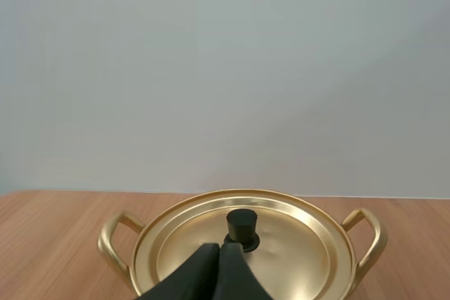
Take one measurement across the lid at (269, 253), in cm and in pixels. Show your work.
True size ≈ 16.7 cm
Edges: (142, 231), (354, 268)
Apparent size = √((354 - 142)² + (268 - 231)²) = 215 px
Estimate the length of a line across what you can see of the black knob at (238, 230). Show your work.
True size ≈ 1.9 cm
Edges: (228, 230), (255, 230)
Apparent size = 255 - 228 = 27 px
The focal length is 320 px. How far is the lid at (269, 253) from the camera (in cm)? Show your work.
Distance from the camera = focal length × true size / apparent size = 320 × 16.7 / 215 = 24.9 cm
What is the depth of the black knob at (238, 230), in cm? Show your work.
Distance from the camera = focal length × true size / apparent size = 320 × 1.9 / 27 = 22.5 cm
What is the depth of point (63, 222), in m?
0.381
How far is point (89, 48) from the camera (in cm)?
35.5
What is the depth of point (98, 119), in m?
0.395
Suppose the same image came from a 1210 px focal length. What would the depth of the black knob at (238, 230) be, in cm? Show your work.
Distance from the camera = focal length × true size / apparent size = 1210 × 1.9 / 27 = 85.1 cm
